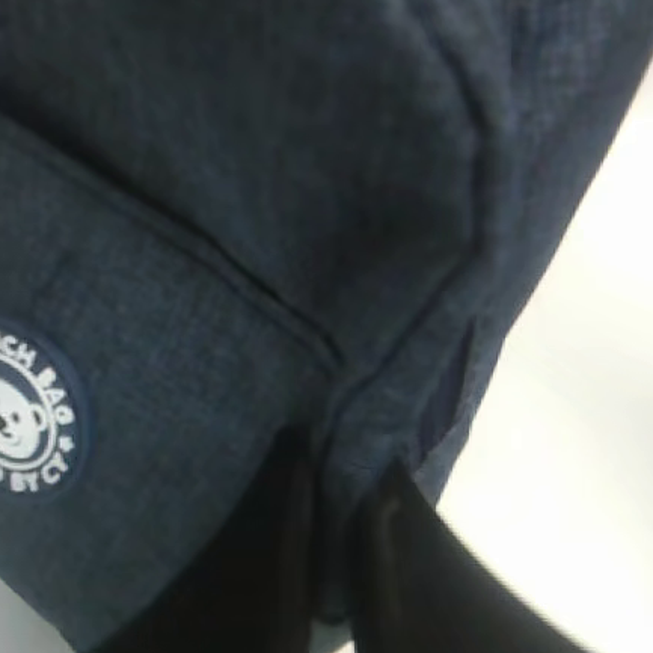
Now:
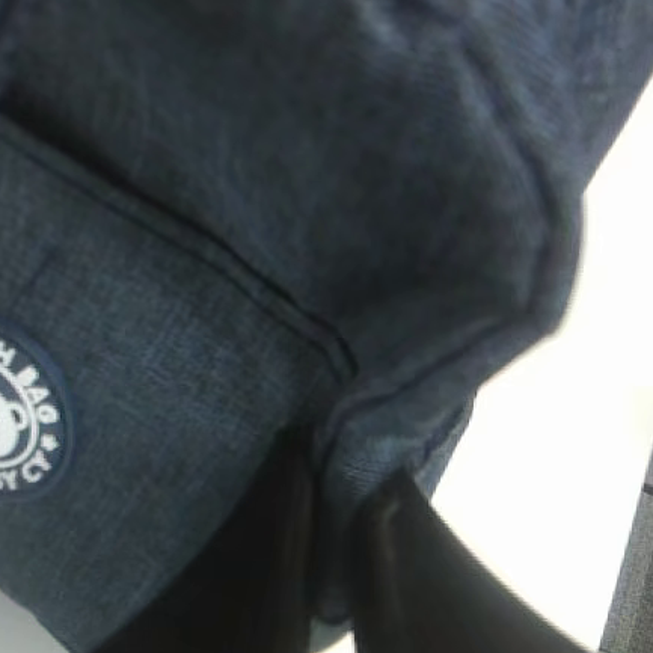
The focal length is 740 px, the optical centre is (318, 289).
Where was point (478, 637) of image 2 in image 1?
on the gripper
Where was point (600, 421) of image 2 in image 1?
[647, 454]
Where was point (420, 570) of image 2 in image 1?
on the gripper
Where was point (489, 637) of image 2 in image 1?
on the gripper
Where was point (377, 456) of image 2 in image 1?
moved
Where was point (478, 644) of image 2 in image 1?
on the gripper
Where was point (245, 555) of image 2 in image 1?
on the gripper
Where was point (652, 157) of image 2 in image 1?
out of view
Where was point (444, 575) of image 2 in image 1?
on the gripper
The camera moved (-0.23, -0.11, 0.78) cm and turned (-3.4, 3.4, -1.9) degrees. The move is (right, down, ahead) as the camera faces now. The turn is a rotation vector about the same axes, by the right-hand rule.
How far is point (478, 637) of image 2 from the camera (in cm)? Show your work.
In image 1: it moves with the camera, so can't triangulate
Estimated depth ≈ 6.7 cm
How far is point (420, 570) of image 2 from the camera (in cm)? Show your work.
In image 1: it moves with the camera, so can't triangulate
Estimated depth ≈ 7.9 cm
